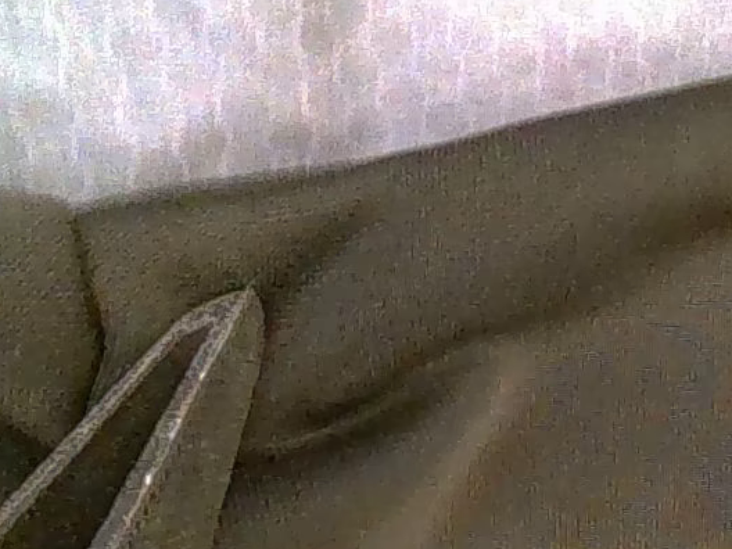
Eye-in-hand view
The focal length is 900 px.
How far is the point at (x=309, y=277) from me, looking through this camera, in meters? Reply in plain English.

Looking through the camera, the point at (x=309, y=277) is about 0.125 m away.

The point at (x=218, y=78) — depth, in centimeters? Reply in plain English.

In camera coordinates, the point at (x=218, y=78) has a depth of 13.4 cm.

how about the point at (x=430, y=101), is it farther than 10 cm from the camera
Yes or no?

yes

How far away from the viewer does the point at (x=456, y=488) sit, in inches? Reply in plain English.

Along the camera's viewing axis, the point at (x=456, y=488) is 4.9 in out.

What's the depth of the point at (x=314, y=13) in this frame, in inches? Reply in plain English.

The point at (x=314, y=13) appears at a camera distance of 5.4 in.

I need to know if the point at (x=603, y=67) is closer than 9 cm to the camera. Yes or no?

no

